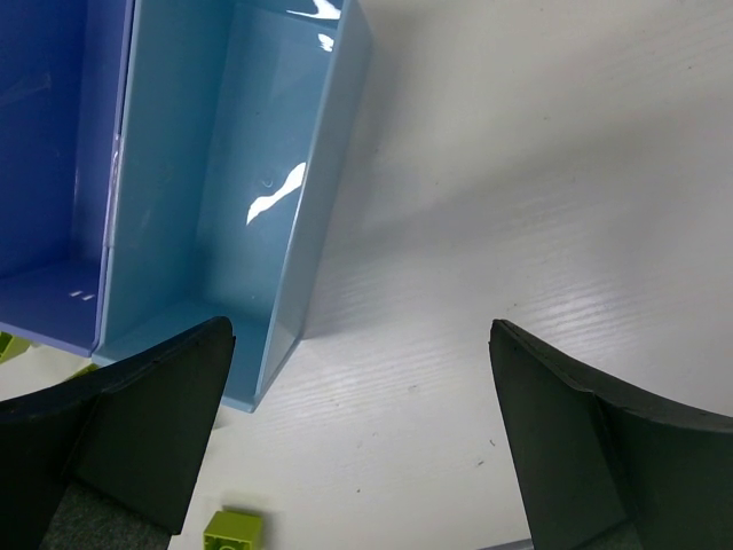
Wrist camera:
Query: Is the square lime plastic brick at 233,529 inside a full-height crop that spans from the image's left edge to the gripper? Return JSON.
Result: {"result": "yes"}
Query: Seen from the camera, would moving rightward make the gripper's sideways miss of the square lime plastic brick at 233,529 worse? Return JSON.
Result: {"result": "yes"}
